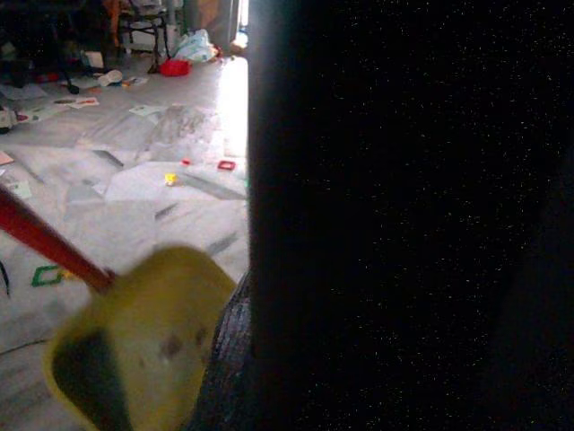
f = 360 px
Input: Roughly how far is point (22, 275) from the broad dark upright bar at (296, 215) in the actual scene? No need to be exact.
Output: About 1211mm
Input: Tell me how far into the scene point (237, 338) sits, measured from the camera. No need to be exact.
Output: About 69mm
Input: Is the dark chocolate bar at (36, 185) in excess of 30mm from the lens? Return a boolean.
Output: I can't see the dark chocolate bar here.
